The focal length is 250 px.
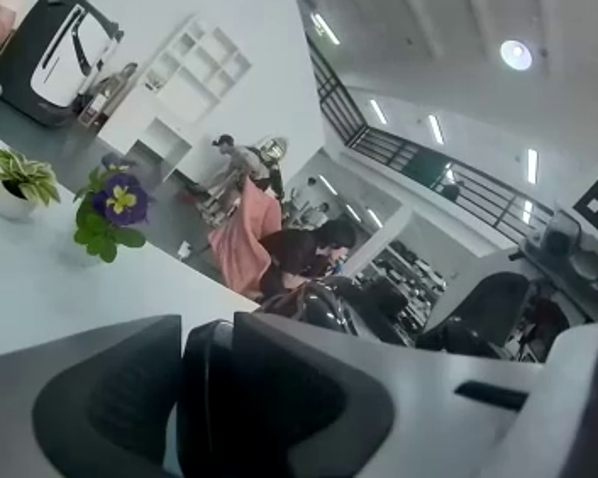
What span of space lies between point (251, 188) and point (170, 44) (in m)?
2.081

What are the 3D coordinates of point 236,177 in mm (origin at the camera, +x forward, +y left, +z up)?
(3549, 869, 879)

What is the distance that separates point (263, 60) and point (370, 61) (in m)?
5.530

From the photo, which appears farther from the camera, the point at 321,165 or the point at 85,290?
the point at 321,165

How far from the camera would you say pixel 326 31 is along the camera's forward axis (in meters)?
6.550

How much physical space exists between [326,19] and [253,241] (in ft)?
25.697

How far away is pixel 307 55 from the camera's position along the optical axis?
326.5cm

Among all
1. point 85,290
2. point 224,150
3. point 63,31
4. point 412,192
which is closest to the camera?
point 85,290

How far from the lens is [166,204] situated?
2.415m

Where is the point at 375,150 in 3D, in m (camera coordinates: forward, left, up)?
(6.144, -1.892, 2.030)

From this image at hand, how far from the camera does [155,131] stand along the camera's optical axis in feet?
9.275

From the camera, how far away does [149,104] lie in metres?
2.116

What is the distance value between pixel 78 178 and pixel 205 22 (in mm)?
2419

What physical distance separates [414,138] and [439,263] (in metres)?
4.778

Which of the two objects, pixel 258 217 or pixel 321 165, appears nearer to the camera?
pixel 258 217

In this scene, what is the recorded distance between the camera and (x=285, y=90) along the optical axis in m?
3.399

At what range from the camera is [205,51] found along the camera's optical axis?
8.042 feet

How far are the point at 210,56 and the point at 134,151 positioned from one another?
5.157ft

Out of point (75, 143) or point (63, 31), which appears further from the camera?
point (75, 143)

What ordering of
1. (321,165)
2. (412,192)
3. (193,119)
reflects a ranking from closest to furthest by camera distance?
(193,119) < (412,192) < (321,165)

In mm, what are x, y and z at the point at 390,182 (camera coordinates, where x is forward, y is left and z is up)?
(5404, -1904, 1095)

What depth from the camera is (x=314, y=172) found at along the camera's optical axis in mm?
6358

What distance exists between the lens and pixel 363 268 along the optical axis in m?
5.077
